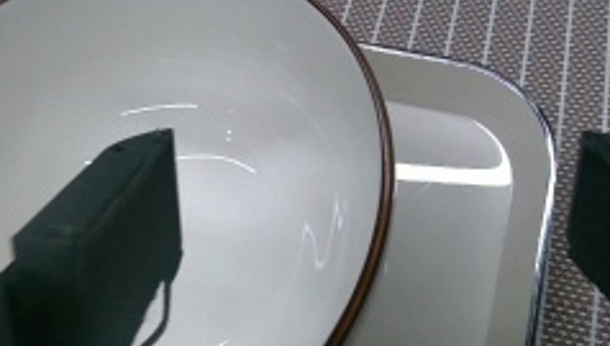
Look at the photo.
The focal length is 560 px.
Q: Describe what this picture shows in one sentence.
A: A round white dish with a brown rim overlaps a pale, shiny-edged rectangular tray on a woven grey-brown striped surface, with two dark gripper fingers at the sides.
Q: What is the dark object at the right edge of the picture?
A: A gripper finger
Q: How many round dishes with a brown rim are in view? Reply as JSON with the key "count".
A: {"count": 1}
Q: Quick one: depth of the spot at pixel (542, 162)?
A: Maybe 0.151 m.
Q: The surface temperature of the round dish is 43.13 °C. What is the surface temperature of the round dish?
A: 43.13 °C
